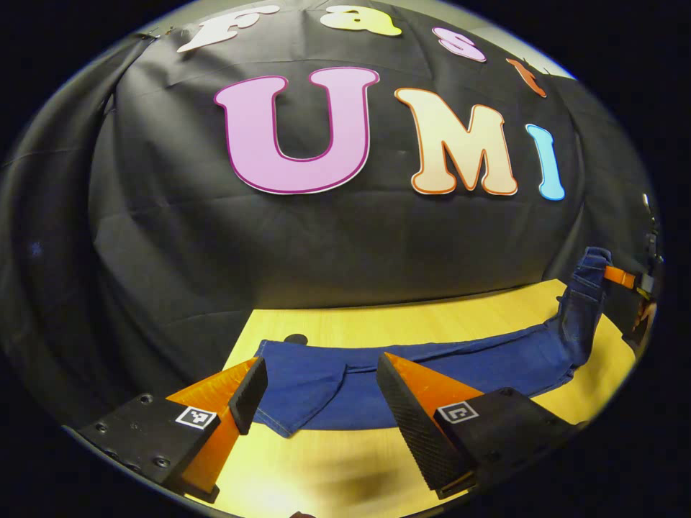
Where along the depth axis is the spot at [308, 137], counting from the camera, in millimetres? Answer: Roughly 380 mm.
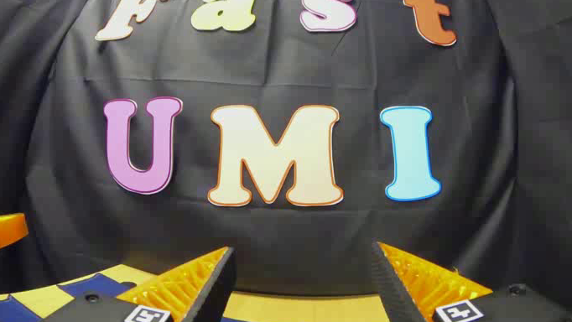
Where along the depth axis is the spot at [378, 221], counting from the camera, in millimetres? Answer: Roughly 681 mm.
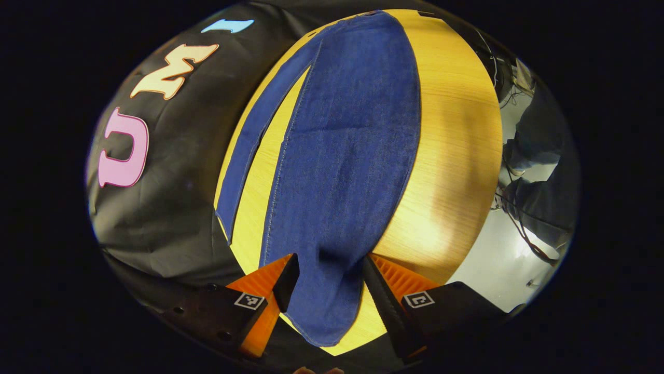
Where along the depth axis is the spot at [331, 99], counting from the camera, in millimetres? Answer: Roughly 212 mm.
